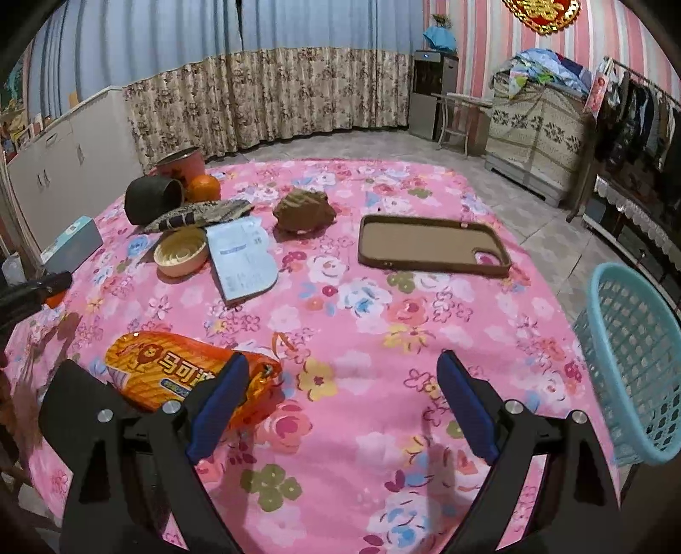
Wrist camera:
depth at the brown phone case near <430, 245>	24.2 cm
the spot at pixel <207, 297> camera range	19.8 cm
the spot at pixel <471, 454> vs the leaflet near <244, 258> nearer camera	the spot at pixel <471, 454>
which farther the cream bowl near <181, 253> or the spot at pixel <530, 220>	the spot at pixel <530, 220>
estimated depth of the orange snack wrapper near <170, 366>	13.4 cm
